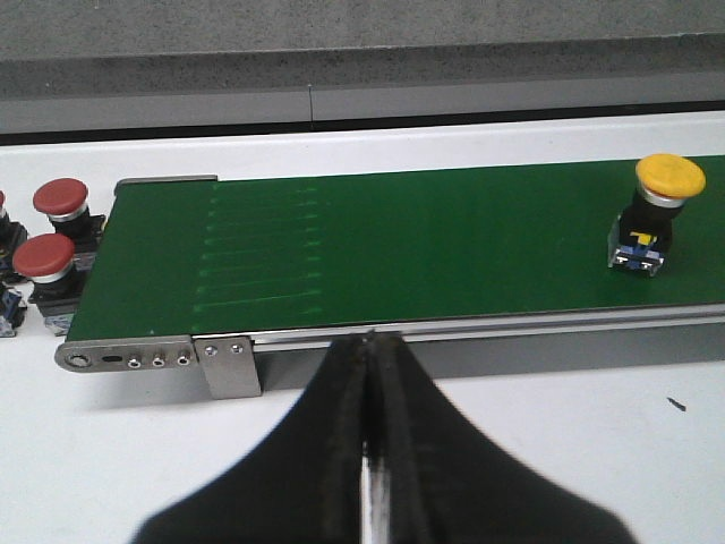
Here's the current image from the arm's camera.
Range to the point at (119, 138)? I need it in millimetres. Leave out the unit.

597

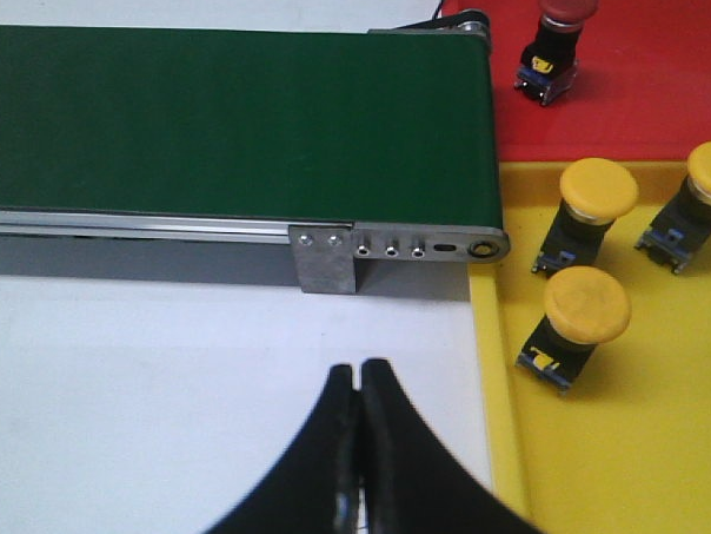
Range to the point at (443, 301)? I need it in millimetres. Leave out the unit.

354

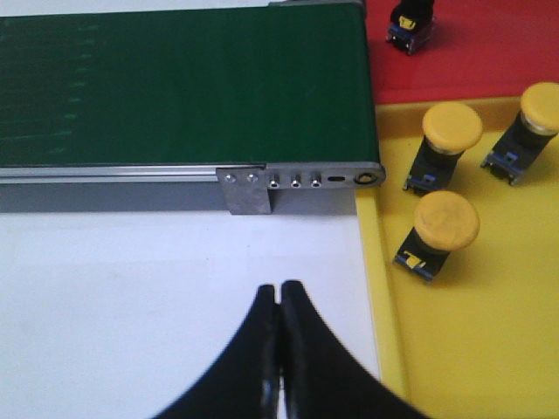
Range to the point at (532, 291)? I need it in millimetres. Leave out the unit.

309

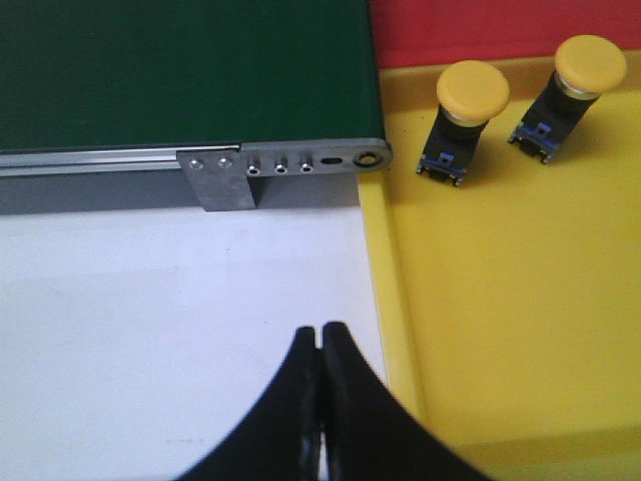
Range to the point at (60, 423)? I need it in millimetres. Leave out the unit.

271

